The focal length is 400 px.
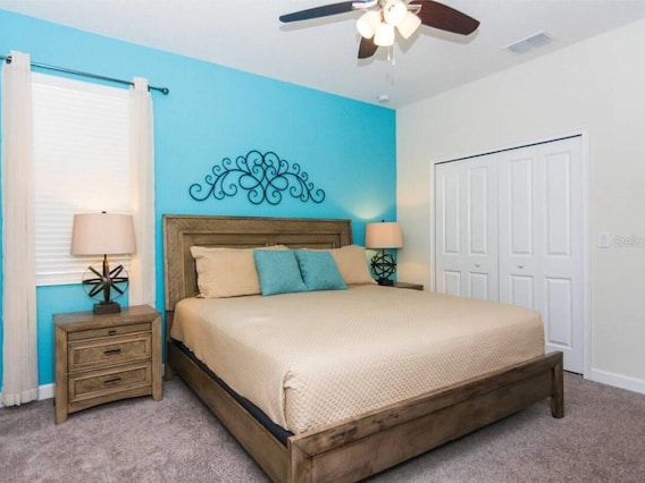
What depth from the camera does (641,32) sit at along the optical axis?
291 centimetres

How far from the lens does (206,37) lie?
3.04 metres

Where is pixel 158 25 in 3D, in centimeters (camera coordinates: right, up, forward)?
(-120, 158, 284)

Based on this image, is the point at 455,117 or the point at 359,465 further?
the point at 455,117

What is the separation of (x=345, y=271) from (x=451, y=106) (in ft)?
6.93

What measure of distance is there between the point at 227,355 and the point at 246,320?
234 mm

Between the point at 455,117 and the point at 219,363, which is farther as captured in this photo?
the point at 455,117

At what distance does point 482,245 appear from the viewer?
403 cm

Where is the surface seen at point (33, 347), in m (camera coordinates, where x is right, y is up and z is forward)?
(-1.96, -0.72, 2.60)

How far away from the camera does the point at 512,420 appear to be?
242 centimetres

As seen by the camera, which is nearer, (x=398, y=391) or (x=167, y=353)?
(x=398, y=391)

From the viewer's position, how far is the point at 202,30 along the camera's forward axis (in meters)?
2.92

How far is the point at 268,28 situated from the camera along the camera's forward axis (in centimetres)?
291

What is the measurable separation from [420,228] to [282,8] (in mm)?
2776

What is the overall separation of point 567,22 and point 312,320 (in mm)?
2807

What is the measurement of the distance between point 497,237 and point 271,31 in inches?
108

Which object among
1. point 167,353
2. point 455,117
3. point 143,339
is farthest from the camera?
point 455,117

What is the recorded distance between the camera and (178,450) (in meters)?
2.05

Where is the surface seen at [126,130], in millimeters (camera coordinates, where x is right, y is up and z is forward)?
(-1546, 873, 3060)

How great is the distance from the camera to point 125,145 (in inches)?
120

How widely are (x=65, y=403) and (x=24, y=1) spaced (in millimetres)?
2602

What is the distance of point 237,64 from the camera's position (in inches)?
138

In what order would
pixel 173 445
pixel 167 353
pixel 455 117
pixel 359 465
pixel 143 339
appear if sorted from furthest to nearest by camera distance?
pixel 455 117 → pixel 167 353 → pixel 143 339 → pixel 173 445 → pixel 359 465
